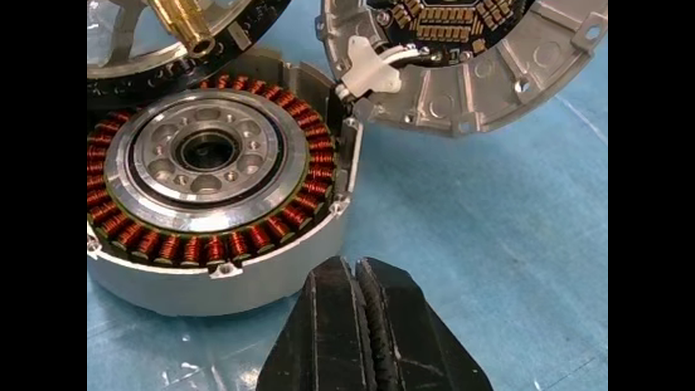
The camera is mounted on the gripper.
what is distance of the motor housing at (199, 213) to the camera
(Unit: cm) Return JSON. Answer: {"value_cm": 13.0}
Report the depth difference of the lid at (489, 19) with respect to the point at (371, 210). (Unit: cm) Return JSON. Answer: {"value_cm": -4.6}
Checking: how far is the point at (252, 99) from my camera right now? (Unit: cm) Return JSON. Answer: {"value_cm": 15.6}
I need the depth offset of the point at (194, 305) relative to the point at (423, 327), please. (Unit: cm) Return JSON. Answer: {"value_cm": 5.3}
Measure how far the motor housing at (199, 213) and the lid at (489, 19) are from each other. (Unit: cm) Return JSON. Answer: {"value_cm": 9.1}
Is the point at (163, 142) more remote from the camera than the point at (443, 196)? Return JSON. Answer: {"value": false}
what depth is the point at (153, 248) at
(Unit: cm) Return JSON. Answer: {"value_cm": 12.3}
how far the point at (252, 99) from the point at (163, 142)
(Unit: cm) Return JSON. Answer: {"value_cm": 3.2}
